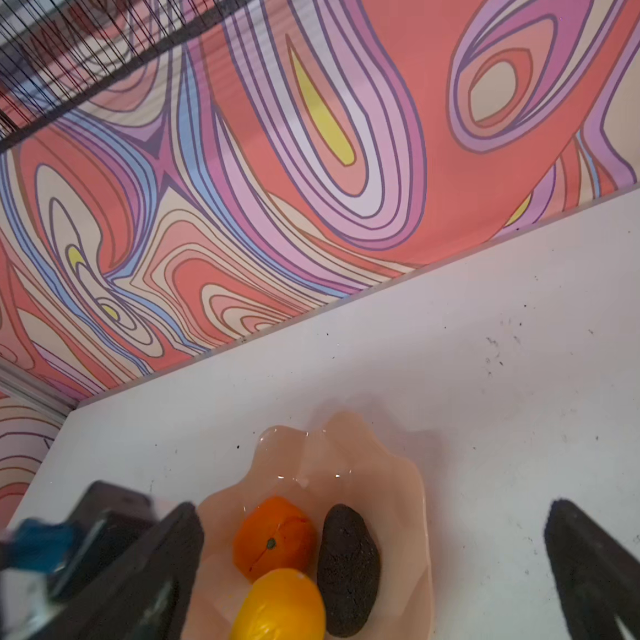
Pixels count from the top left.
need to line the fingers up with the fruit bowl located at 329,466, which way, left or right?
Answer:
The fruit bowl located at 329,466? left.
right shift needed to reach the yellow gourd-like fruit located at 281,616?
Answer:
No
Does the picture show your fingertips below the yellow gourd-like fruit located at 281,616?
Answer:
No.
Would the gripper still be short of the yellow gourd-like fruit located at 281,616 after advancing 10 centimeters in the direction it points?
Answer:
No
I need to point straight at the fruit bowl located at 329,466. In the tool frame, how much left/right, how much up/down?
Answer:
Shift 3.9 centimeters left and 22.8 centimeters down.
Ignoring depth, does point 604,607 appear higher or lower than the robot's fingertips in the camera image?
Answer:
Point 604,607 is lower in the camera image.
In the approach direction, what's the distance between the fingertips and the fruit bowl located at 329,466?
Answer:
Around 21.9 centimeters to go.
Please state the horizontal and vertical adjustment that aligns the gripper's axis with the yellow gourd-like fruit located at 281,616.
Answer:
Move 4.5 centimeters left and 13.6 centimeters down.
